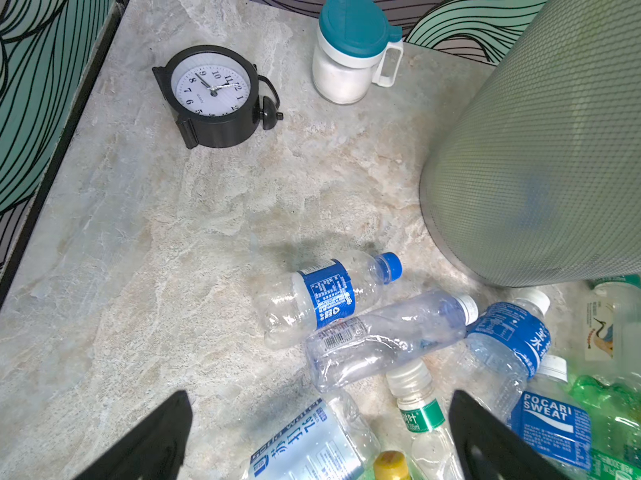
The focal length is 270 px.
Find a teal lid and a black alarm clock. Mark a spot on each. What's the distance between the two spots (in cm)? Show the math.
Teal lid: pixel (356, 29), depth ≈ 30.7 cm
Black alarm clock: pixel (209, 81), depth ≈ 31.8 cm
Difference in the image plane ≈ 17.8 cm
Depth difference = 31.8 - 30.7 = 1.1 cm
Straight-line distance = sqrt(difference in the image plane^2 + depth difference^2) = sqrt(17.8^2 + 1.1^2) = 17.8 cm
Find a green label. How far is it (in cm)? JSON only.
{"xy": [423, 419], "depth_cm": 24.4}
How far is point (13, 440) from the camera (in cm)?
22.4
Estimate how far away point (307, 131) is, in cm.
35.7
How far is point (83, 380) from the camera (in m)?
0.24
